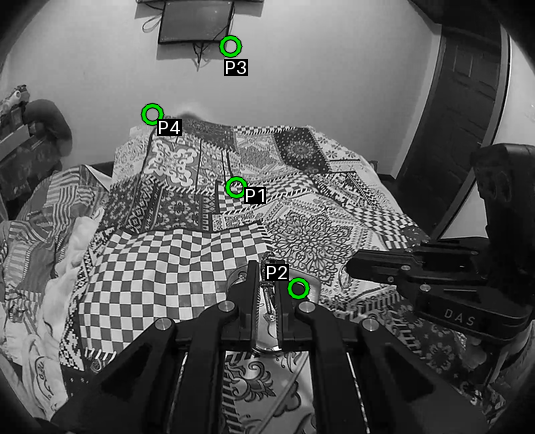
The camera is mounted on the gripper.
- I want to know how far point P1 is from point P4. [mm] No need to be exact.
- 1041 mm
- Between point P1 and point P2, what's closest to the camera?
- point P2
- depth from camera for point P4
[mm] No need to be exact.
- 1022 mm
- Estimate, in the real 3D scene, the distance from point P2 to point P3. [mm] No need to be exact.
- 1325 mm
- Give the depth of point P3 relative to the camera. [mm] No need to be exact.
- 896 mm
